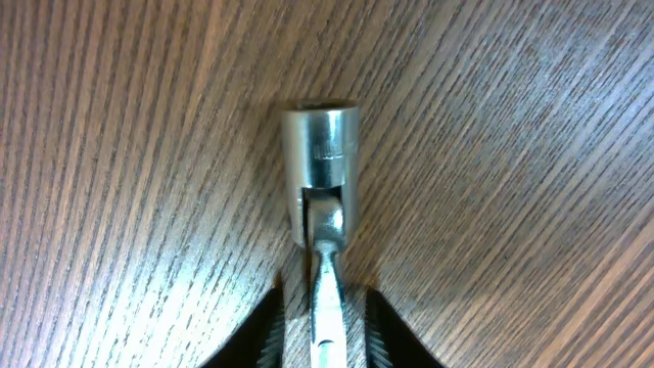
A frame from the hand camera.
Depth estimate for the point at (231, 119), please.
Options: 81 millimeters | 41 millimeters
81 millimeters
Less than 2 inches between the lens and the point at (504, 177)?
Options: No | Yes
No
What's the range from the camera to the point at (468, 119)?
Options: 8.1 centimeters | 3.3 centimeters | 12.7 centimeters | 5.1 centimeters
8.1 centimeters
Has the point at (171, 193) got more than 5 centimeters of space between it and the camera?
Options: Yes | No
Yes
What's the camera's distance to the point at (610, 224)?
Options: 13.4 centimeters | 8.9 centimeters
8.9 centimeters
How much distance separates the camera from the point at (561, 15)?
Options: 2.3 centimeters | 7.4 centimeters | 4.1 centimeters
7.4 centimeters
